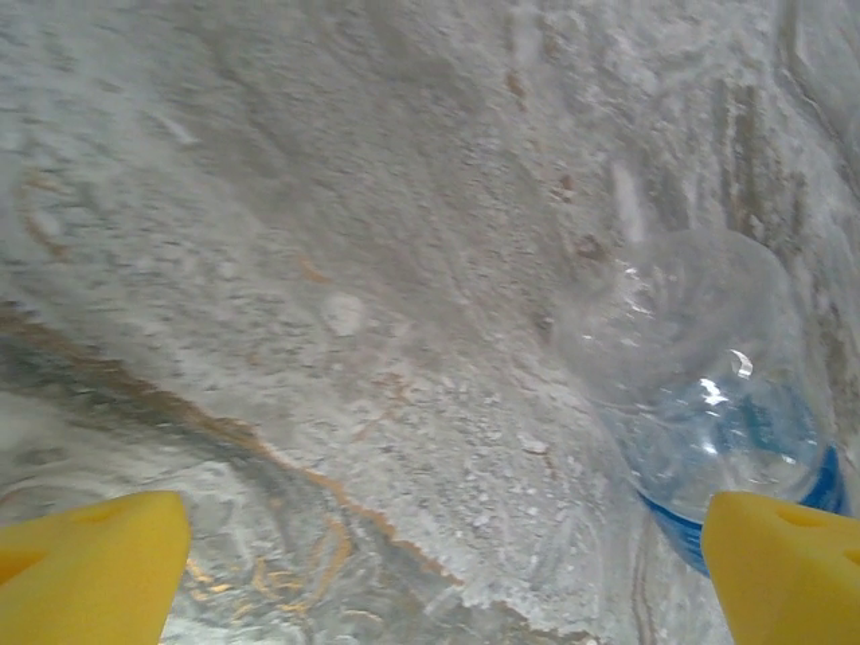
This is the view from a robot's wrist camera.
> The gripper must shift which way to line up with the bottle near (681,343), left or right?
Right
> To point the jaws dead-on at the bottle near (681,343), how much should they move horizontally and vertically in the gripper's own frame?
9.8 centimeters to the right and 2.9 centimeters down
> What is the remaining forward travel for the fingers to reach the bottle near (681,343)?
12.3 centimeters
